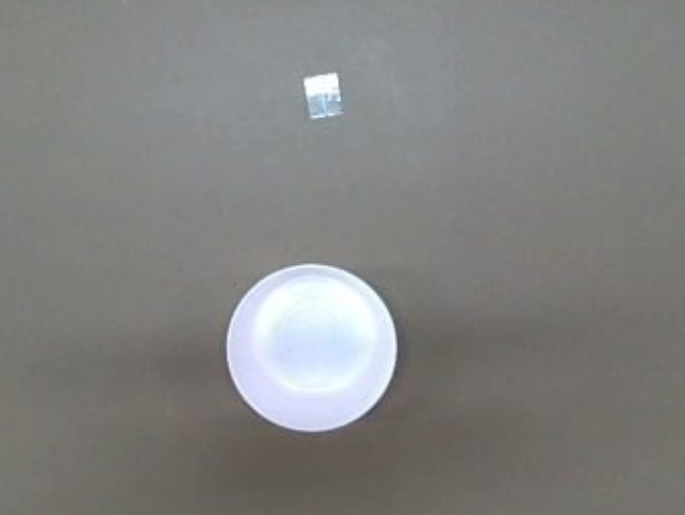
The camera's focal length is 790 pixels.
**Where in the image can you see a pink bowl? It may not be in the frame, in which case answer "none".**
[313, 349]

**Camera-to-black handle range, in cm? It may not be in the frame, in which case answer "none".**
none

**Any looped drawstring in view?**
no

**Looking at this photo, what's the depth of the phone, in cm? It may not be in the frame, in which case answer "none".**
none

**From this vantage point, how far off is the spot at [592, 440], in cm?**
60.2 cm

